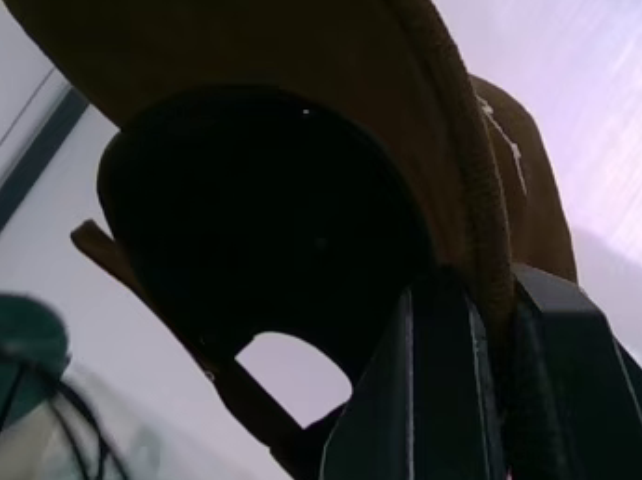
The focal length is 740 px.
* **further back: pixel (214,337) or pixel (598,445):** pixel (214,337)
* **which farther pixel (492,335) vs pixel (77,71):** pixel (77,71)
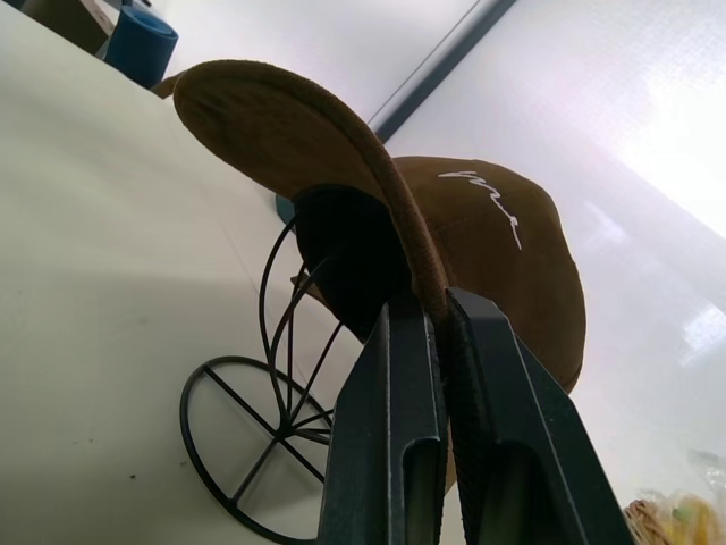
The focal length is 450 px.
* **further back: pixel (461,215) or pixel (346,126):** pixel (461,215)
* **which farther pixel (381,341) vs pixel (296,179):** pixel (296,179)
